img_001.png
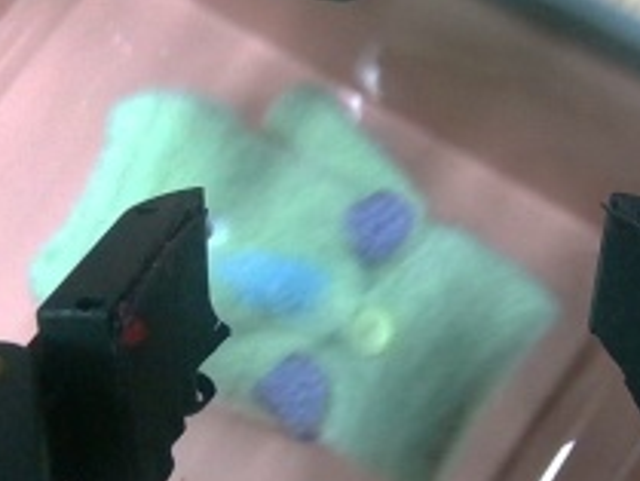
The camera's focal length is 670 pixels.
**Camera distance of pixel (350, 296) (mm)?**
About 152 millimetres

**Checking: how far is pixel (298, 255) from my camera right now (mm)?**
About 155 millimetres

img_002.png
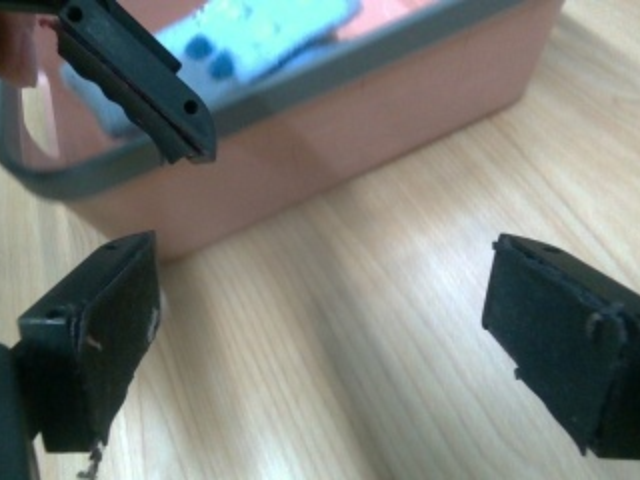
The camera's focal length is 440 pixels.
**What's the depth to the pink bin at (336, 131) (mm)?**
About 195 millimetres

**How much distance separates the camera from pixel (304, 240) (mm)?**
About 224 millimetres

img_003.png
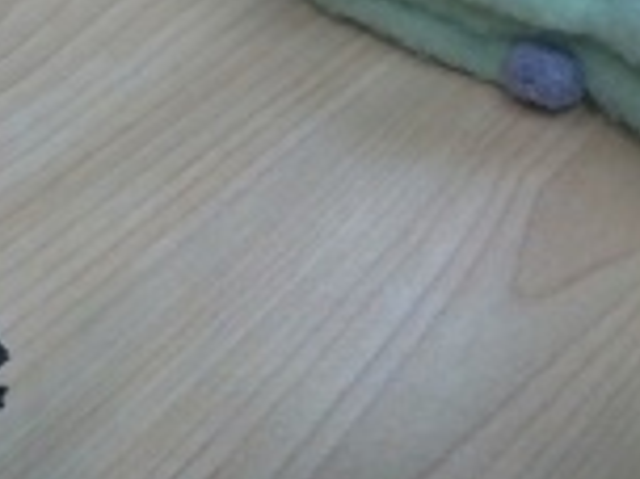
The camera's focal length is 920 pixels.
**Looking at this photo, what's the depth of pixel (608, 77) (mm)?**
About 163 millimetres

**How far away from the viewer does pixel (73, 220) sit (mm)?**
About 163 millimetres

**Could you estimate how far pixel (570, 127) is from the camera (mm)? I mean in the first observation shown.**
About 140 millimetres

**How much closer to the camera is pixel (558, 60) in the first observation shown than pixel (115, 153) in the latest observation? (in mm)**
52 millimetres

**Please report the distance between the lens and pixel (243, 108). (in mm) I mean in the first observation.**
About 215 millimetres

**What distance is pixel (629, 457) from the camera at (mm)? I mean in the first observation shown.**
About 168 millimetres

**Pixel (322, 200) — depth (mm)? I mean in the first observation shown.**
About 160 millimetres

